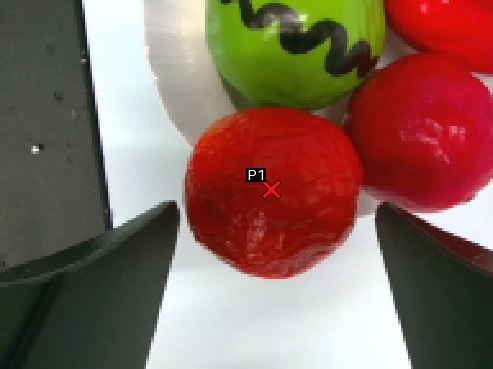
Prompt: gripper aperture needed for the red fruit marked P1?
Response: 0.070 metres.

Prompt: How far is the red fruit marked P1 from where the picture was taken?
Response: 0.122 metres.

